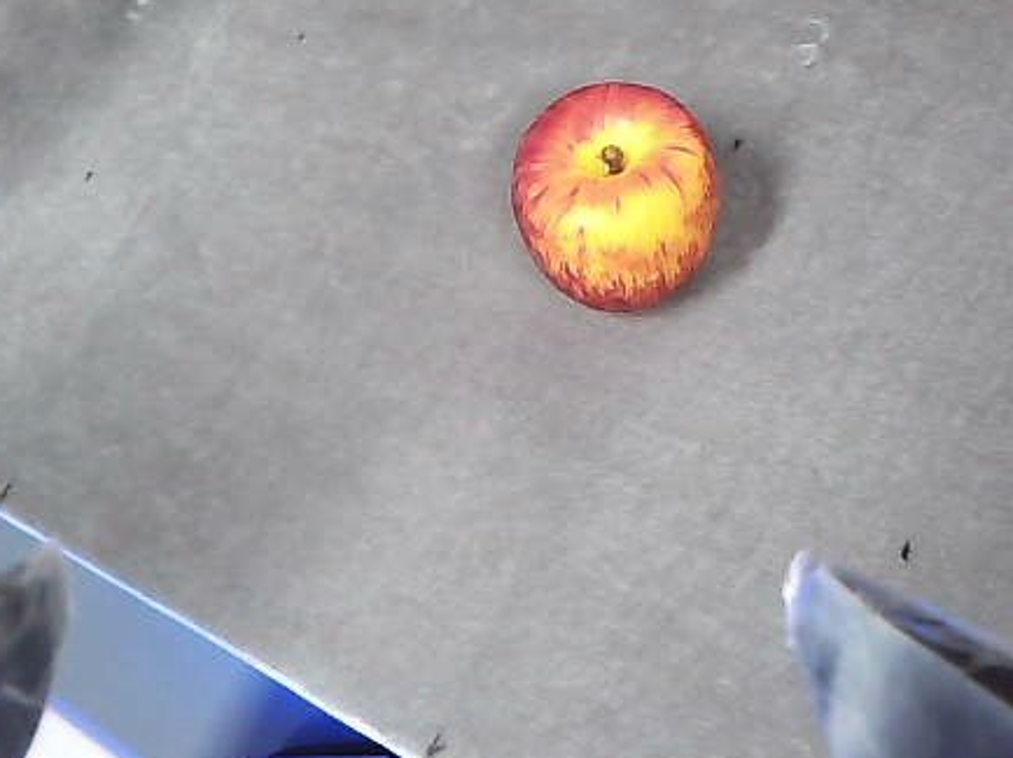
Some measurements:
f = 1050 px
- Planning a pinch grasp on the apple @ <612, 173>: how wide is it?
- It's about 0.068 metres across.
